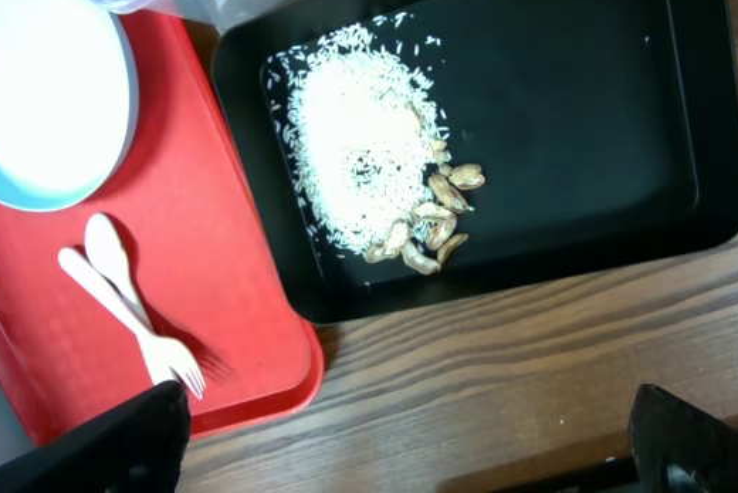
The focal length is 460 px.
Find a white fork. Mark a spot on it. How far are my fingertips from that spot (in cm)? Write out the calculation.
Where the fingertips would meet: at (407, 405), depth ≈ 9.5 cm
White fork: at (172, 350), depth ≈ 35.6 cm
Forward = object depth − fingertip depth = 35.6 − 9.5 = 26.1 cm
Right of the fingertips ≈ -18.3 cm
Down from the fingertips ≈ 5.3 cm
Distance = √(forward² + right² + down²) = √(26.1² + (-18.3)² + 5.3²) = 32.3 cm
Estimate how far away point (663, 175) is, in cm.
27.2
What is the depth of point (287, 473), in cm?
37.9
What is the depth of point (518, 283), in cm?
27.1
